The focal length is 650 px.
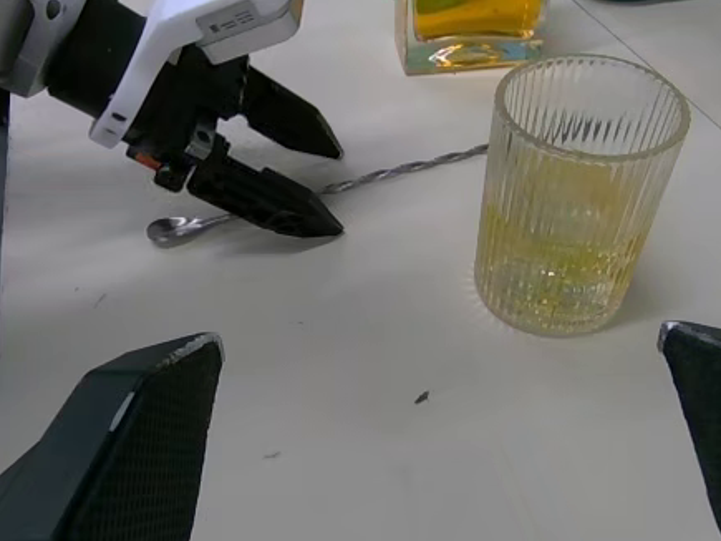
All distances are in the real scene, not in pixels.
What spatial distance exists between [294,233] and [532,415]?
0.139 metres

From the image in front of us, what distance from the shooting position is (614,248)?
23.6cm

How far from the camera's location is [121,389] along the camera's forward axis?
7.0 cm

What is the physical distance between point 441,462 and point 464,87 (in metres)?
0.251

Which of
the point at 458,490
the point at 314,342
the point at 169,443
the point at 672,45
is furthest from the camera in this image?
the point at 672,45

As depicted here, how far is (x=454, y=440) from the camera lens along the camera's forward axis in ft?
0.784

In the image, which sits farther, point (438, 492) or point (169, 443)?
point (438, 492)

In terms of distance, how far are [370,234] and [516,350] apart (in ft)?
0.302

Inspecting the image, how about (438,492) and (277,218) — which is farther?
(277,218)

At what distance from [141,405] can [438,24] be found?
0.372 meters

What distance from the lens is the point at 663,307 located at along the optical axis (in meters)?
0.279

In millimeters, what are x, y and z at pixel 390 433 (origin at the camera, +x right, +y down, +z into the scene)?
(11, 61, 242)

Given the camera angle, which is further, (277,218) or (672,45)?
(672,45)

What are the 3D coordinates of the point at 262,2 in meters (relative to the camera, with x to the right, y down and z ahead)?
(-0.034, -0.093, 0.232)

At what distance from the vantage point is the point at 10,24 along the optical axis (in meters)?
0.240

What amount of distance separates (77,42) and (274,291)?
12.5 centimetres

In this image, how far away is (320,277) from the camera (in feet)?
0.974

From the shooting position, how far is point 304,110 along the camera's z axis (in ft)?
1.115

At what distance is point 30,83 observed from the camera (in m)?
0.260

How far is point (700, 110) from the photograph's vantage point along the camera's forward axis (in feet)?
1.244

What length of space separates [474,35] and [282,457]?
0.286 meters

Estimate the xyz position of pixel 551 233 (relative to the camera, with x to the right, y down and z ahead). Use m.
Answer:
(0.068, -0.013, 0.233)

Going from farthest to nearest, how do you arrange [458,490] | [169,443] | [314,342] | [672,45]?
[672,45], [314,342], [458,490], [169,443]
